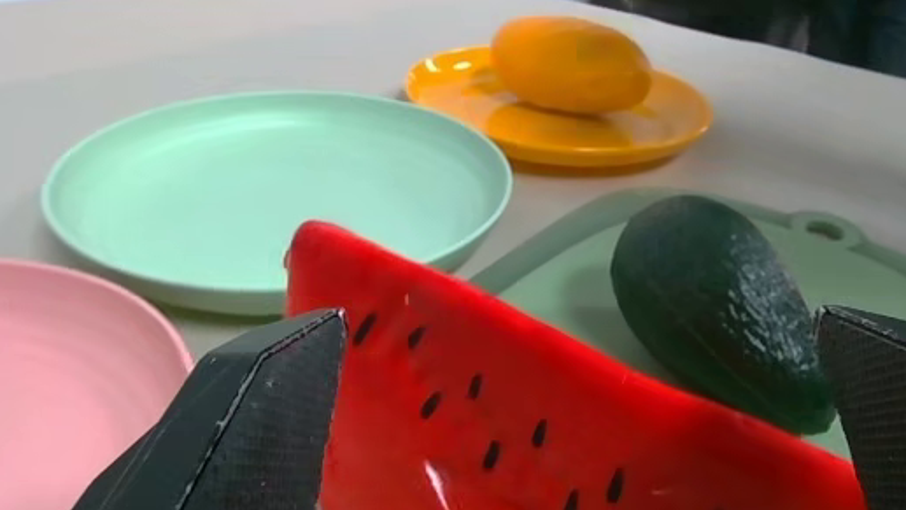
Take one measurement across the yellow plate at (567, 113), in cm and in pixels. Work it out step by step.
True size ≈ 18.1 cm
Edge pixels: (407, 91), (704, 132)
Size in pixels = √((704 - 407)² + (132 - 91)²) = 300 px
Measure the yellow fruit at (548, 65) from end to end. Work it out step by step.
True size ≈ 9.5 cm
Edge pixels: (493, 65), (649, 65)
Size in pixels = 649 - 493 = 156 px
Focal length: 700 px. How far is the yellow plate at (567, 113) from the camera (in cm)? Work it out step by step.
Distance = focal length × true size / size in pixels = 700 × 18.1 / 300 = 42.2 cm
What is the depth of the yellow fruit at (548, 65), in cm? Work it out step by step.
Distance = focal length × true size / size in pixels = 700 × 9.5 / 156 = 42.6 cm
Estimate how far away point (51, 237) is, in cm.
28.3
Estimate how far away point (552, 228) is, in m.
0.321
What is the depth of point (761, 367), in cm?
20.3
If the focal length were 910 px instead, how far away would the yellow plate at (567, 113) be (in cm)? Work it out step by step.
Distance = focal length × true size / size in pixels = 910 × 18.1 / 300 = 54.9 cm
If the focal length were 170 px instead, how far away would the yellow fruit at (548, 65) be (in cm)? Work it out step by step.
Distance = focal length × true size / size in pixels = 170 × 9.5 / 156 = 10.4 cm
